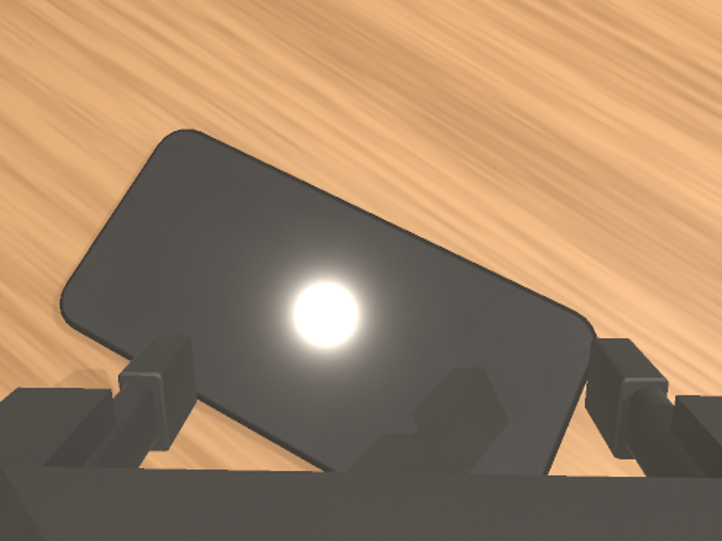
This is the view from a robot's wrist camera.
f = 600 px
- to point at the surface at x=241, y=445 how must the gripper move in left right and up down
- Left 4.2 centimeters; down 3.9 centimeters
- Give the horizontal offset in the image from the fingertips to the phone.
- Left 1.7 centimeters
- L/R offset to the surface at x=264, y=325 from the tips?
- Left 3.6 centimeters
